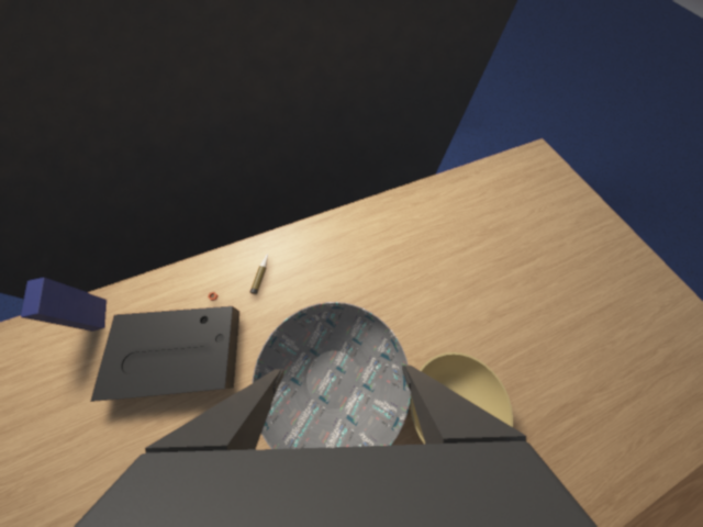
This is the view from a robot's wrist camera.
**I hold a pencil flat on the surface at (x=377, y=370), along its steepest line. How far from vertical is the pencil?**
About 47°.

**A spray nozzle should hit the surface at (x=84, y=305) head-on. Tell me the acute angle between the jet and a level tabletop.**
About 0°.

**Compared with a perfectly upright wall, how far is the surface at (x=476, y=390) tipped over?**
About 45°.

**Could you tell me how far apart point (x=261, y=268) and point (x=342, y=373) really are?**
About 27 centimeters.

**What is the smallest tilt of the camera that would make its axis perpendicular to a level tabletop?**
About 24°.

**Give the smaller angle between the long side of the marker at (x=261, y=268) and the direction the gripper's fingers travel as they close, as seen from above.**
About 77°.

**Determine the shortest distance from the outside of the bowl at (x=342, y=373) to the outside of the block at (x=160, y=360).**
About 7 centimeters.

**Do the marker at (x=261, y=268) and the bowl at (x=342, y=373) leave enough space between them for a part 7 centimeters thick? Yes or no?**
Yes.

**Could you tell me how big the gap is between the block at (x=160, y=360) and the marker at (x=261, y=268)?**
About 4 centimeters.

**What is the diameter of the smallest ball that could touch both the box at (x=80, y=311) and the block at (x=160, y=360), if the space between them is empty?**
About 4 centimeters.

